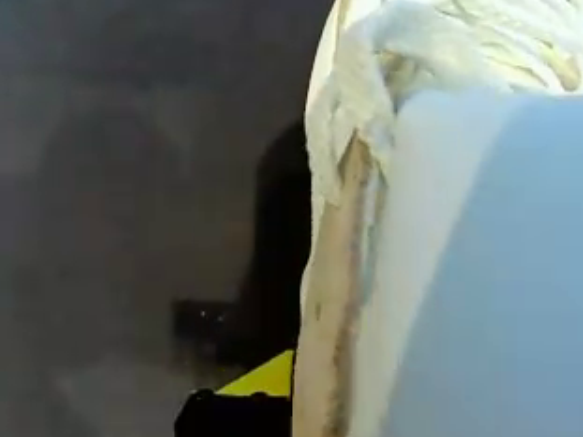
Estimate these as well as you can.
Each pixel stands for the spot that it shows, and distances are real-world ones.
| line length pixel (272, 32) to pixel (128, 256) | 12.0 cm |
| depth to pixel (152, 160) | 16.9 cm |
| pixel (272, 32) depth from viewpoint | 16.6 cm |
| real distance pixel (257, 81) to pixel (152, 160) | 5.8 cm |
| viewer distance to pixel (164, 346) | 16.4 cm |
